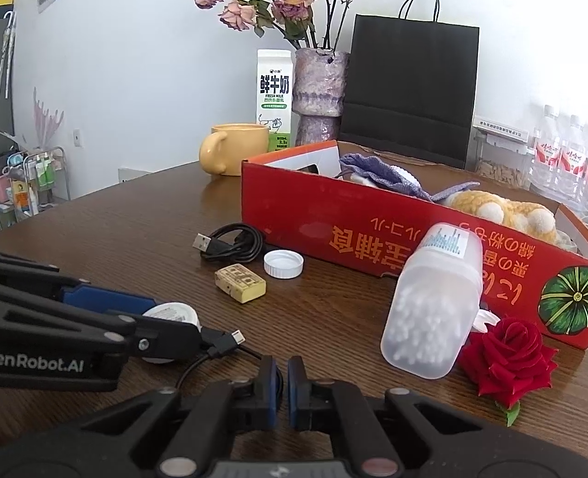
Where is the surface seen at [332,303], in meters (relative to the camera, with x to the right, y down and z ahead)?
(0.027, 0.044, 0.230)

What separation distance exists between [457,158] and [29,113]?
7.788 ft

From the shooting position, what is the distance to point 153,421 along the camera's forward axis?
0.212 ft

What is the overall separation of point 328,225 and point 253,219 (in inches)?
2.86

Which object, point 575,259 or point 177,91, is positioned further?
point 177,91

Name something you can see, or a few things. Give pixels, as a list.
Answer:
- puck (171, 315)

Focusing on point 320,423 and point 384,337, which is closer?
point 320,423

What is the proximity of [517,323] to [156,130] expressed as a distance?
1.192 metres

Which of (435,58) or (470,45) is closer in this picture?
(470,45)

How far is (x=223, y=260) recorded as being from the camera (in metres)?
0.270

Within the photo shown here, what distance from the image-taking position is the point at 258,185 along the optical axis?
0.286 metres

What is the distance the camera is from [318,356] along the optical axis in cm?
18.2

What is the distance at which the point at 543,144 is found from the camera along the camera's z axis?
0.522 m

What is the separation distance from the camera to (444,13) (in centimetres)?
57.0

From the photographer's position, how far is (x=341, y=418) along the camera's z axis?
0.072m

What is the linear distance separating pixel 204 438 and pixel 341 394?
4.2 cm

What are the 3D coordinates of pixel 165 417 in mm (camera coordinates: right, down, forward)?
(-31, 42, 70)

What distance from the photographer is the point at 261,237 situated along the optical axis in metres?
0.281
